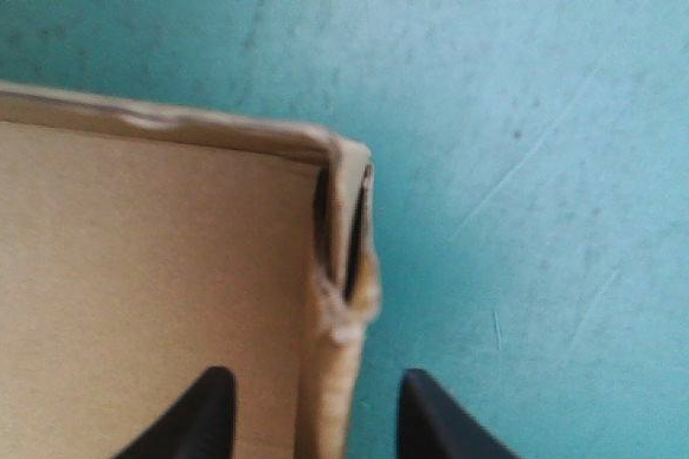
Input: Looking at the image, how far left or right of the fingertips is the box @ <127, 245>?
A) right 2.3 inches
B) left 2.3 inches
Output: B) left 2.3 inches
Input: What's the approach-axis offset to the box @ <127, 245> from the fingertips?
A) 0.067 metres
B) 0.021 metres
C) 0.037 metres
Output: A) 0.067 metres
